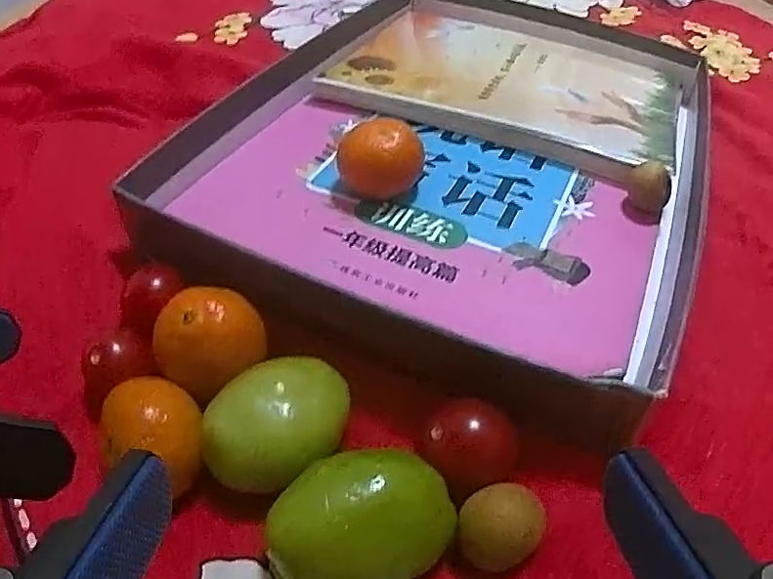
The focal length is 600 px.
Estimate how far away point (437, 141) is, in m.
0.306
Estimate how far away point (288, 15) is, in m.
0.415
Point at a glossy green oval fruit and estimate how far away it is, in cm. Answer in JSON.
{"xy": [362, 525], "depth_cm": 15.1}
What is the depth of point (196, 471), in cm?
17.9
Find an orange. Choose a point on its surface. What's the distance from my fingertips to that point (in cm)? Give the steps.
Where the fingertips would meet: at (396, 455), depth ≈ 12.9 cm
Orange: at (210, 336), depth ≈ 19.1 cm
Ahead = object depth − fingertip depth = 19.1 − 12.9 = 6.2 cm
Right of the fingertips ≈ -6.1 cm
Down from the fingertips ≈ -2.1 cm
Straight-line distance = √(ahead² + right² + down²) = √(6.2² + (-6.1)² + (-2.1)²) = 8.9 cm
